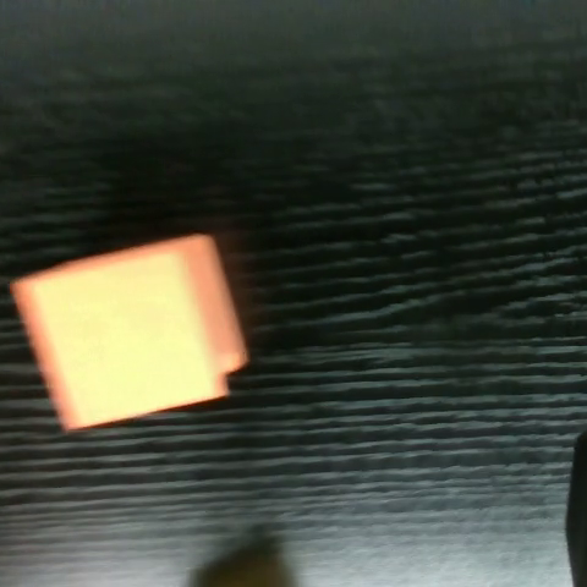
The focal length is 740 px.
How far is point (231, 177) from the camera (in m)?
0.212
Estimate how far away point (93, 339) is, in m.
0.172
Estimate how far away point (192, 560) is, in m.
0.231
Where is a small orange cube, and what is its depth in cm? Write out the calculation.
Location: (132, 329)
Endpoints: (113, 253), (149, 411)
Size in pixels = √((149 - 113)² + (411 - 253)²) = 162 px
True size ≈ 3.8 cm
Depth = focal length · true size / size in pixels = 740 · 3.8 / 162 = 17.4 cm
